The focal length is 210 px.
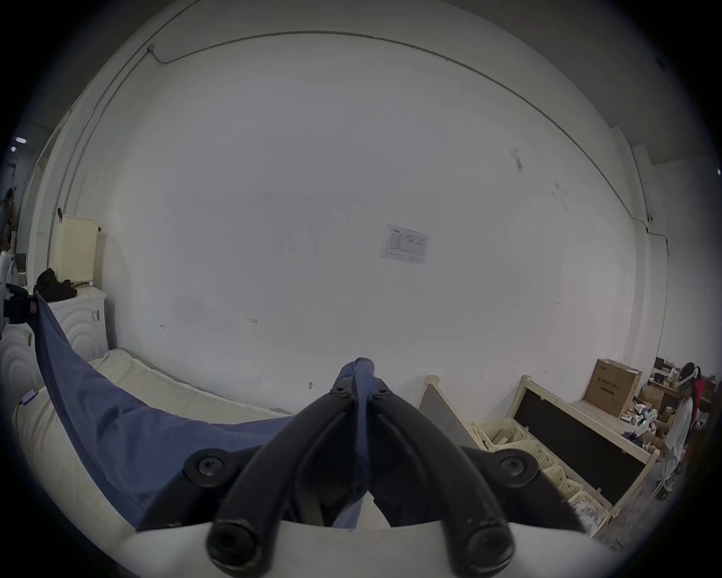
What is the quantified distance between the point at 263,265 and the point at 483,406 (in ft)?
5.224

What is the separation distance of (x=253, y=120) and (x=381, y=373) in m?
1.565

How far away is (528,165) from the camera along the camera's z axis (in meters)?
1.055

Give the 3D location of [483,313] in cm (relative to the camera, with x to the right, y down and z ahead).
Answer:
(69.8, 13.7, 108.9)

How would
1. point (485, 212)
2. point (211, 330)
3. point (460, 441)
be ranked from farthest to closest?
point (485, 212) → point (211, 330) → point (460, 441)

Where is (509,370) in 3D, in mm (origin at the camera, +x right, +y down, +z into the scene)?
(1006, 551, 1153)

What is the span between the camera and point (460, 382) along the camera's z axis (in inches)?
43.74

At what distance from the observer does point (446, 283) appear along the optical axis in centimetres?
105.0

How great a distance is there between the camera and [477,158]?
1.008 metres

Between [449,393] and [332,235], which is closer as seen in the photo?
[332,235]

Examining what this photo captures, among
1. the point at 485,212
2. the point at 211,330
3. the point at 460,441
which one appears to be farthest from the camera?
the point at 485,212

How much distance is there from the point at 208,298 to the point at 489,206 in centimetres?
162.6

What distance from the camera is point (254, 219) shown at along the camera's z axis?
91.8 centimetres

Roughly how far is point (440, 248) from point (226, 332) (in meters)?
1.180

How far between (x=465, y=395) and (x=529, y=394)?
53.9 cm

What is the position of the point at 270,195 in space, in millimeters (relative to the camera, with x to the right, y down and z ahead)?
(-438, -457, 916)

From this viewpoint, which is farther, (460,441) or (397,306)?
(397,306)

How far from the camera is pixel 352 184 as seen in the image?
95.6 centimetres

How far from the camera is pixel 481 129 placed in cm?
99.3

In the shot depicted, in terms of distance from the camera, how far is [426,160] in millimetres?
980

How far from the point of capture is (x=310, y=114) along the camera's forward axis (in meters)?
0.888

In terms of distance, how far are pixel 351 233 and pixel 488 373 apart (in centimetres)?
117.6
